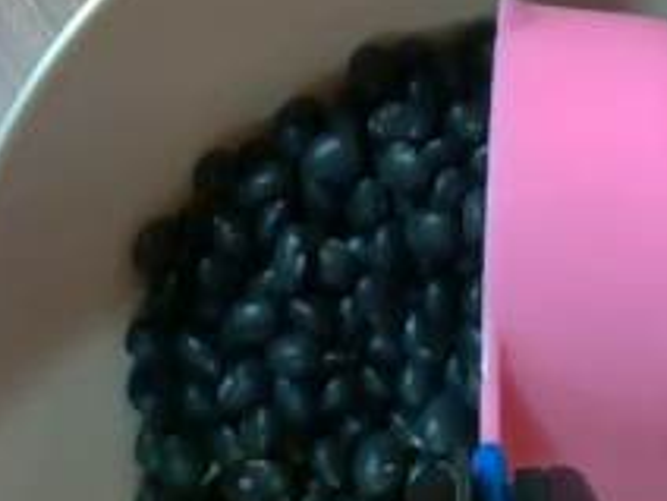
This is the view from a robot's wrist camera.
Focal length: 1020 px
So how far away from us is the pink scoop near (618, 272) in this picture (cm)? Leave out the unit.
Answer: 11.9
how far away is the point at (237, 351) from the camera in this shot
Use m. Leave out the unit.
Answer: 0.181
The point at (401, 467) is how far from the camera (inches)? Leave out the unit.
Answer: 6.8
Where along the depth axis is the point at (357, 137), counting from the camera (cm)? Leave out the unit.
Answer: 17.9
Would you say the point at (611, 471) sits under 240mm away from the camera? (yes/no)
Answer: yes
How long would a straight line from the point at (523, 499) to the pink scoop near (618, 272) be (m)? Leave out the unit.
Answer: 0.040
